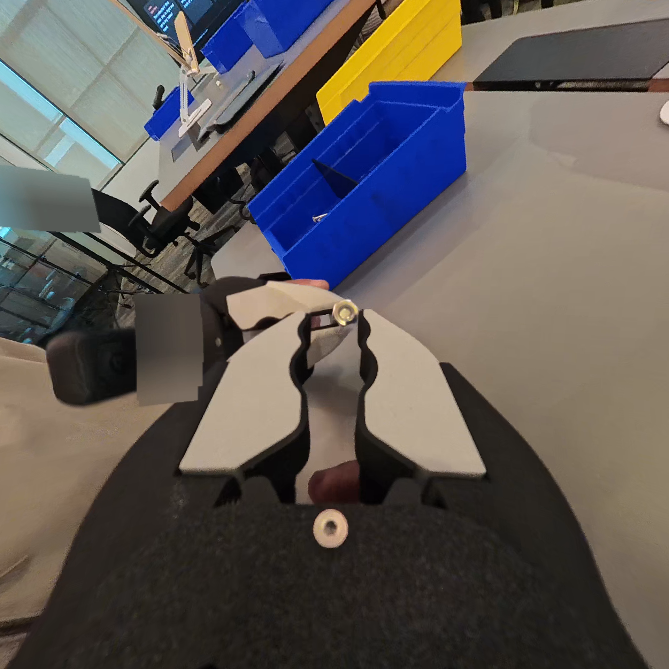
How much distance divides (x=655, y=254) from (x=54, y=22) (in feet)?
17.739

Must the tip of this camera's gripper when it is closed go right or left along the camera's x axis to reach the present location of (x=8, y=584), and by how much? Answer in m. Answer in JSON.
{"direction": "left", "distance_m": 0.219}

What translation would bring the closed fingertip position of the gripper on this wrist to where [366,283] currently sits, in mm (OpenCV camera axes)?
(45, -63, 253)

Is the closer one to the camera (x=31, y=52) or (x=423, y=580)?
(x=423, y=580)

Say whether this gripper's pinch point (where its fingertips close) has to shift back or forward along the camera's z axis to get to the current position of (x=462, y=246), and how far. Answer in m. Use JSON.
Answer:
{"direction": "forward", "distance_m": 0.197}

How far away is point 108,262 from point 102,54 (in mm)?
3368

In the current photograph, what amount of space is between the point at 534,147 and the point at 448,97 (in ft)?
0.411

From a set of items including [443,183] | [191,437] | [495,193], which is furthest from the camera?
[443,183]

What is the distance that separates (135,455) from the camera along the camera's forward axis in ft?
0.213

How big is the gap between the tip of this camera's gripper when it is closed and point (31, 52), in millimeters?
5403

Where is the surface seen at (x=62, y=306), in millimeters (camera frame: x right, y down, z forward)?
(-3368, -347, 3471)

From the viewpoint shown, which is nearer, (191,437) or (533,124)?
(191,437)

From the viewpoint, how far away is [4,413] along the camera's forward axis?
248mm

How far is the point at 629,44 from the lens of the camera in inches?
13.78

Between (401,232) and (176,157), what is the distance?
0.833 metres

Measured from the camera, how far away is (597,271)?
0.251m

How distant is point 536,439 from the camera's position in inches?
8.61

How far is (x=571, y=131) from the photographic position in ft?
1.097

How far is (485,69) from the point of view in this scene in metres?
0.488

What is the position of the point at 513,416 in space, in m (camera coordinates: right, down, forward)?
(0.149, 0.068, 0.234)

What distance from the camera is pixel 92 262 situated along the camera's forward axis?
146.62 inches

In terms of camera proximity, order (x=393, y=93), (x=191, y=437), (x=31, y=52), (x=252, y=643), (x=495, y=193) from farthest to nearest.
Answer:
(x=31, y=52) > (x=393, y=93) > (x=495, y=193) > (x=191, y=437) > (x=252, y=643)

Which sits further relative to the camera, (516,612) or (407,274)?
(407,274)

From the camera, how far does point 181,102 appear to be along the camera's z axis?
1011 mm

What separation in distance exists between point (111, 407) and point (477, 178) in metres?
0.531

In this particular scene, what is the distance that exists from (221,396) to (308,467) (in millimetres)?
263

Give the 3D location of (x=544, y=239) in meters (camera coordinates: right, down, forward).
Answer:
(0.217, -0.098, 0.290)
